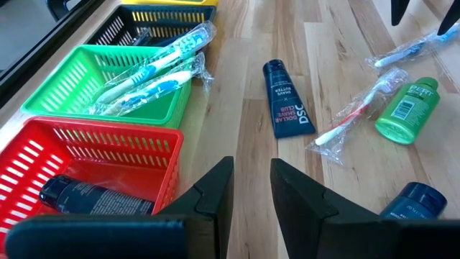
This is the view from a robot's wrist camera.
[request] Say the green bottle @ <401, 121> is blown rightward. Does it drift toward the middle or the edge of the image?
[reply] the edge
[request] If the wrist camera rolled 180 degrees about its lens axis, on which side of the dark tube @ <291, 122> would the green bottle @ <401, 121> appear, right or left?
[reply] left
